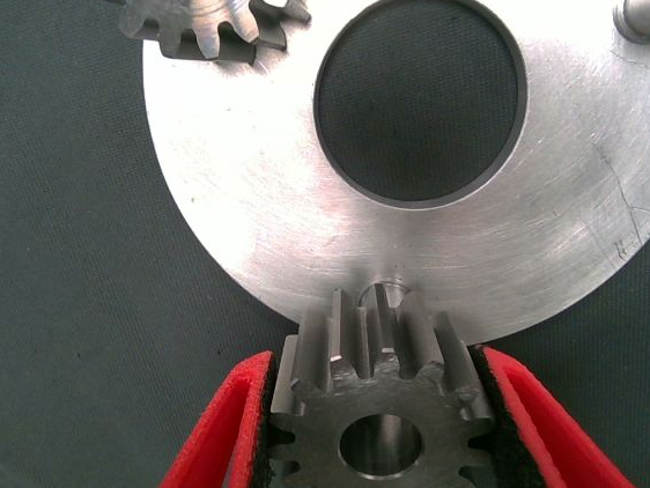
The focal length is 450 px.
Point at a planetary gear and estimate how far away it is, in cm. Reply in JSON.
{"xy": [381, 406], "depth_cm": 7.7}
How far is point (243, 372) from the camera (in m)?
0.08
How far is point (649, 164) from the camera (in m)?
0.11
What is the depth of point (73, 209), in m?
0.13
